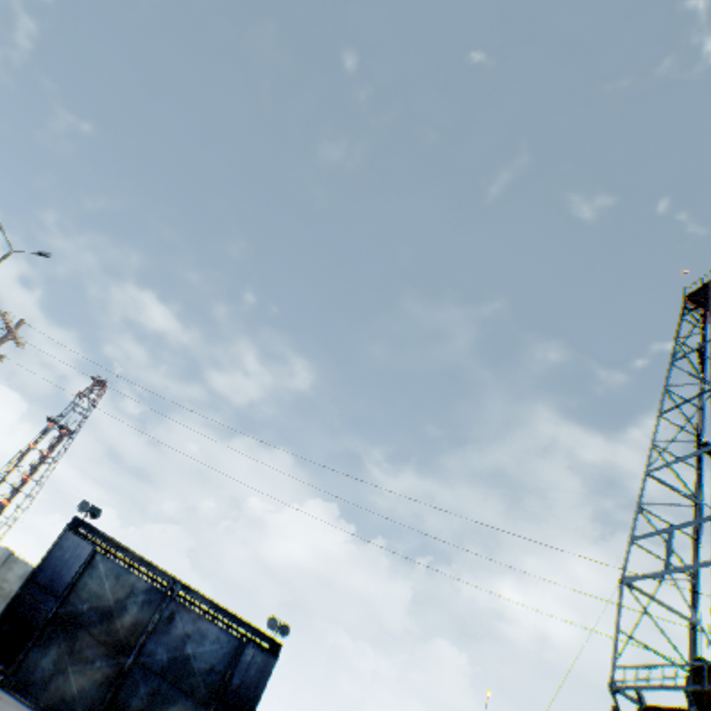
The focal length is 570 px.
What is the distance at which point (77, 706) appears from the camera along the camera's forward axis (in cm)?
2348

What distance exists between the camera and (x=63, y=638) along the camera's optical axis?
24194 millimetres

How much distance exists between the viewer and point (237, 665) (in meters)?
26.1

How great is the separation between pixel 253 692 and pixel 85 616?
784 centimetres

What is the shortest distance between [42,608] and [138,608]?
392 centimetres

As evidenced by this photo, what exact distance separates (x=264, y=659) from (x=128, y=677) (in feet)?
18.7

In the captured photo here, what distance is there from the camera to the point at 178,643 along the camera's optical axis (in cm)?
2562

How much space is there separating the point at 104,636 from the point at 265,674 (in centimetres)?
708

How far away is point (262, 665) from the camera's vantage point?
1040 inches

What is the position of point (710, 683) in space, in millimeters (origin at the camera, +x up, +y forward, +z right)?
(-12661, 25561, 13732)

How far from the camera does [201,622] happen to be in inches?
1037

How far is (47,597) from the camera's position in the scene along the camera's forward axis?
24495 millimetres

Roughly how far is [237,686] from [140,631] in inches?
186

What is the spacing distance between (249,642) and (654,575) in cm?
1852

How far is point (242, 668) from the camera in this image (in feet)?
85.6

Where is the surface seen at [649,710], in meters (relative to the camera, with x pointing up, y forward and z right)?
(-13.78, 25.56, 11.37)

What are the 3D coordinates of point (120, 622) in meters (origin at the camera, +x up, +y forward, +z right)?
(-11.23, 25.17, -10.25)

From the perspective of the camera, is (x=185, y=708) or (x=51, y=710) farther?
(x=185, y=708)

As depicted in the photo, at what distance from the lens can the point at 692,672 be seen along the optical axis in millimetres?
26538
